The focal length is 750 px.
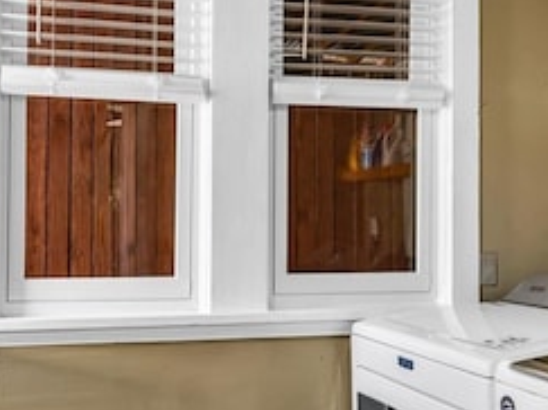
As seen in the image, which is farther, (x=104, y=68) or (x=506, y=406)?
(x=104, y=68)

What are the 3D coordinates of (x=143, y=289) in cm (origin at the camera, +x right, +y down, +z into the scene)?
(-39, 25, 218)

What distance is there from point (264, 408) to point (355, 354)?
316mm

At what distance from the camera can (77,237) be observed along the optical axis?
2119mm

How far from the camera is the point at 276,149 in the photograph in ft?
7.59

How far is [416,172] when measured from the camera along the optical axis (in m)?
2.48

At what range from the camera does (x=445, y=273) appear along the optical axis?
2.45 metres

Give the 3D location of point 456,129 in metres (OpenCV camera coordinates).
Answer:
(0.58, -0.24, 2.45)

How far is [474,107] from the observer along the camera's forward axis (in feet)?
8.08

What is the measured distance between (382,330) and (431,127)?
0.76 metres

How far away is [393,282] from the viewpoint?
2.45 metres

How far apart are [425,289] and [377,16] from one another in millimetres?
897

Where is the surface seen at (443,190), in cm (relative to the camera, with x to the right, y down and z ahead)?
(54, -5, 246)

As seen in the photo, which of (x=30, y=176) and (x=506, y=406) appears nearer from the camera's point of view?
(x=506, y=406)

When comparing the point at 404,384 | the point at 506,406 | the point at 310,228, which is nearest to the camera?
the point at 506,406

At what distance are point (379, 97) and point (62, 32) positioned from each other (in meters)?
0.99

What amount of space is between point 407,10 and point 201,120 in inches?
30.7

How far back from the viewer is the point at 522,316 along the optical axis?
2.16m

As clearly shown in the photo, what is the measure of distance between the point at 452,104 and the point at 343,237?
0.55 m

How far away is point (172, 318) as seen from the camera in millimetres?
2091

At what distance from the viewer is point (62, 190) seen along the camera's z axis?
2100 mm

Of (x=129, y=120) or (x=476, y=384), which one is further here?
(x=129, y=120)

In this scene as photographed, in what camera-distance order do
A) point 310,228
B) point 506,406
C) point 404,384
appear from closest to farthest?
point 506,406 → point 404,384 → point 310,228
